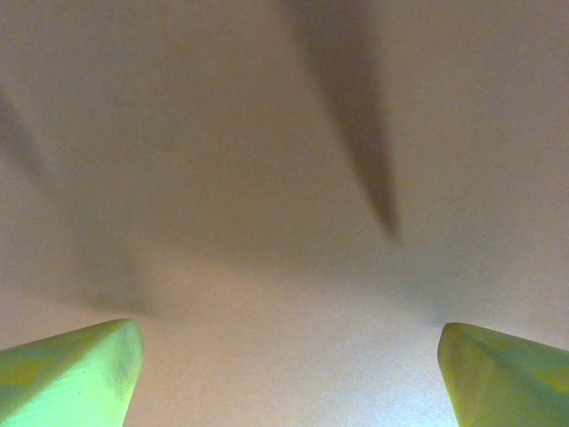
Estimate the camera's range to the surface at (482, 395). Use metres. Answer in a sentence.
The distance between the lens and the surface at (482, 395) is 0.074 m.
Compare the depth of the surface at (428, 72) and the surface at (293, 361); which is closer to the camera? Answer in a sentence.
Between the surface at (428, 72) and the surface at (293, 361), the one that comes first in depth is the surface at (428, 72).
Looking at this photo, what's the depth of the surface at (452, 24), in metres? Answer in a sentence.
From the lens, the surface at (452, 24) is about 0.077 m away.
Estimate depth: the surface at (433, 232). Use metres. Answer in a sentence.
The distance from the camera to the surface at (433, 232) is 0.092 m.
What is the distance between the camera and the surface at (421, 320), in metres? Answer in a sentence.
In camera coordinates, the surface at (421, 320) has a depth of 0.101 m.
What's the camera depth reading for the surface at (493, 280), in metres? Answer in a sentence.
The surface at (493, 280) has a depth from the camera of 0.096 m.
